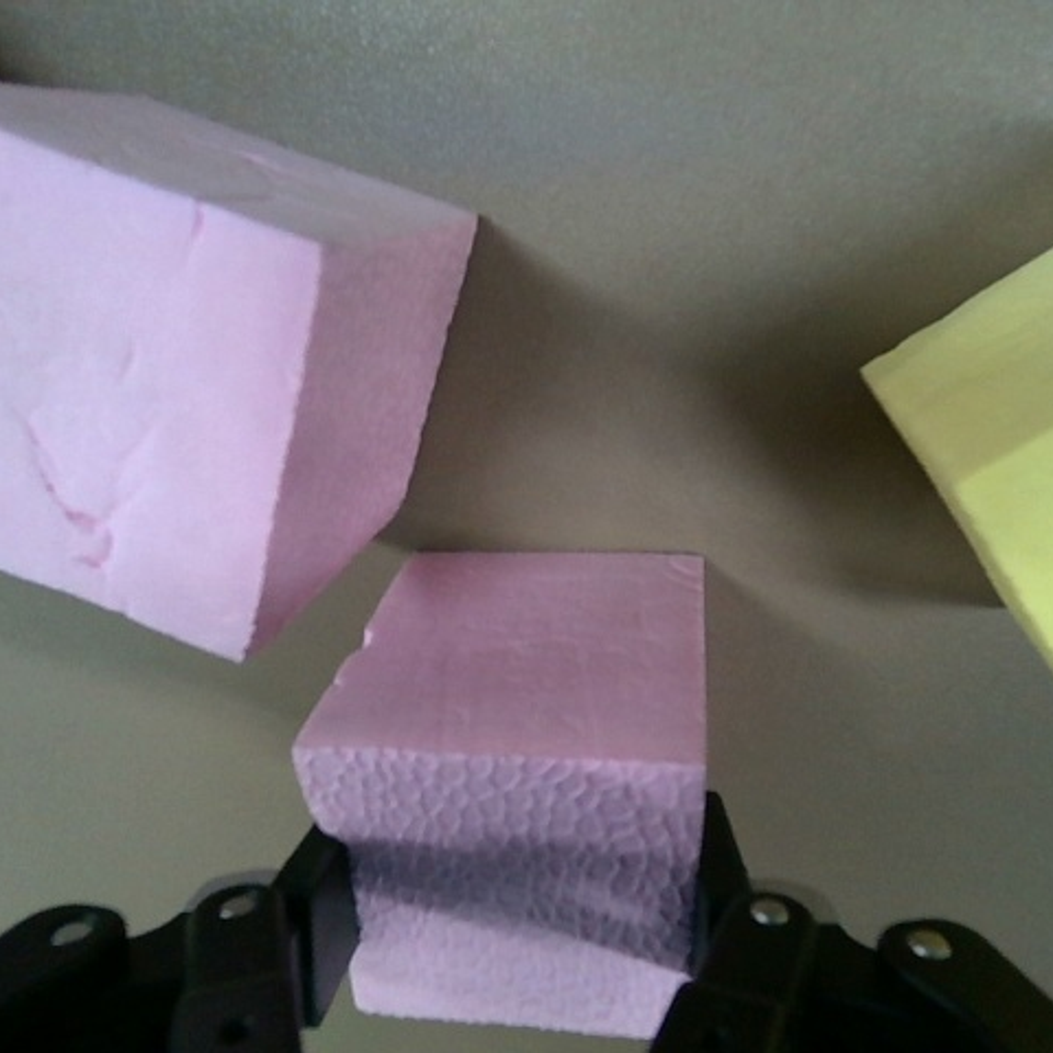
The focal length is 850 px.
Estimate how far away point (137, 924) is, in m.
0.240
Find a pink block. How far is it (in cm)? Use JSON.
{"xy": [503, 755], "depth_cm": 12.2}
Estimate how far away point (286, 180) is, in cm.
12.2
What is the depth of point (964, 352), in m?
0.127
